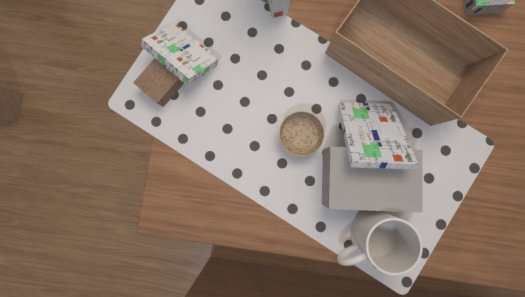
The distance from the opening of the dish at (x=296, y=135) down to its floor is 20 mm.
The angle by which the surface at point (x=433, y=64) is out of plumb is 90 degrees.
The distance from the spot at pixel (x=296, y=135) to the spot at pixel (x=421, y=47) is 255 mm.
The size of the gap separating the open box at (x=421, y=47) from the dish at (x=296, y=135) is 101 mm.
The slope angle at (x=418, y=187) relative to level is 0 degrees.
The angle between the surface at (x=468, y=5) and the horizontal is 90 degrees.
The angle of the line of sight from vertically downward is 4 degrees.
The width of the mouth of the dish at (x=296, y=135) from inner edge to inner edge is 68 mm.
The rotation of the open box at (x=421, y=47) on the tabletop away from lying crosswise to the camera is 36 degrees.
